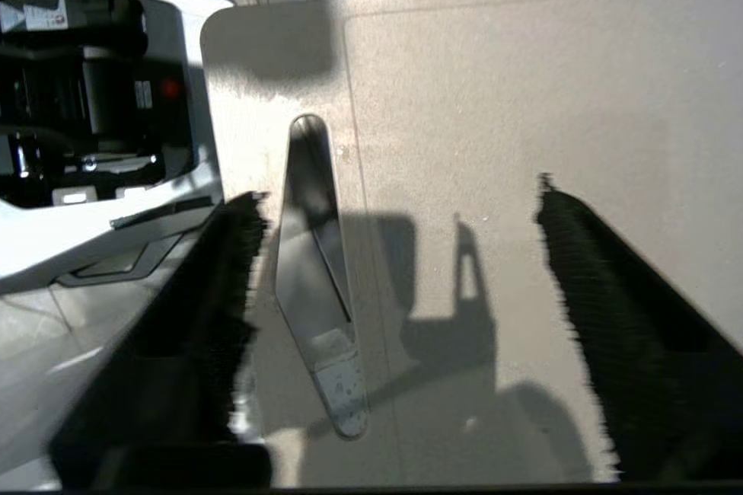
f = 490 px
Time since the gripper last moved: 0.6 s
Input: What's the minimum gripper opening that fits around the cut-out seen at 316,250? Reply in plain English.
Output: About 3.2 centimetres.
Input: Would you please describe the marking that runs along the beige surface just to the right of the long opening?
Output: A thin dark line
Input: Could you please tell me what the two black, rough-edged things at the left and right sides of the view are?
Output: Gripper fingers
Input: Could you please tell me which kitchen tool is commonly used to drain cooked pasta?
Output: A colander
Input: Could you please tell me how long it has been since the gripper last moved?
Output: 0.6 seconds
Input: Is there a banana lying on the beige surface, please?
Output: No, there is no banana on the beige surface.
